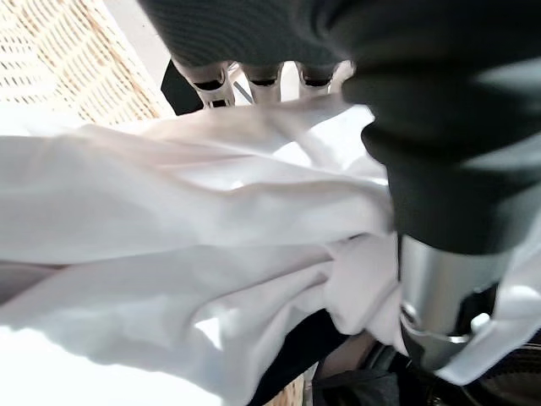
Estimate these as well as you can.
What is the depth value of point (438, 358)? No need to be exact. Answer: approximately 79 mm
whether point (450, 251) is farther from the viewer than point (399, 347) Answer: nope
Is it point (40, 132) or point (27, 211) that's farther from the camera? Answer: point (27, 211)
How far back is point (12, 363) relative to point (440, 249), as seen by the camera? No need to be exact. Answer: approximately 32 mm
Work out how far point (12, 363) is from point (450, 251). No need to be exact. Answer: approximately 147 mm
What's the 3D distance point (40, 132) to point (27, 211)? No need to be exact. Answer: approximately 41 mm
